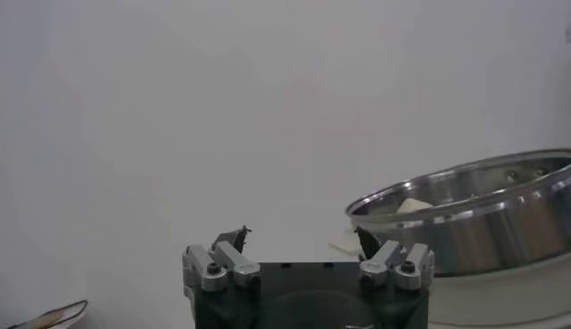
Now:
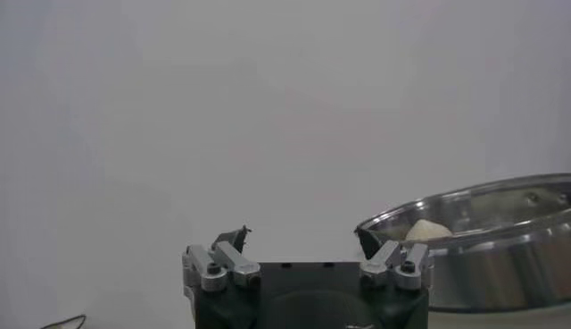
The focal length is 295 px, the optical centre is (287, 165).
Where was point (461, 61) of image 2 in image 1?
[448, 46]
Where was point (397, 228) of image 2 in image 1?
[386, 208]
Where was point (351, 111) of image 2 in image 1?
[341, 96]
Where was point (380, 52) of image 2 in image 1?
[369, 38]
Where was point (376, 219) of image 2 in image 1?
[366, 199]
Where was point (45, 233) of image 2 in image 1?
[41, 222]
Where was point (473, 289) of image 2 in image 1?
[453, 254]
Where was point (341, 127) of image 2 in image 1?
[331, 112]
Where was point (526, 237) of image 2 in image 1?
[501, 205]
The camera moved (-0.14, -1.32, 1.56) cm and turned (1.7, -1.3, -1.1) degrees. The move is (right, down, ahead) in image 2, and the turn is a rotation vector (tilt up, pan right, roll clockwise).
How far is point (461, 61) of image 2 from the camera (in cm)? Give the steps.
Match in image 1: (448, 46)
Lens distortion: small
With the camera's turn undone = (448, 46) rotated by (-1.7, 1.3, 1.1) degrees = (457, 58)
Disparity in x = 457 - 461 = -4 px, too small to triangulate
Depth ~ 67.8 cm
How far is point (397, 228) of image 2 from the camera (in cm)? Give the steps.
Match in image 1: (386, 208)
Lens distortion: small
With the camera's turn undone = (386, 208) rotated by (-1.7, 1.3, 1.1) degrees = (393, 219)
Disparity in y = 219 - 228 = -9 px, too small to triangulate
Depth ~ 49.8 cm
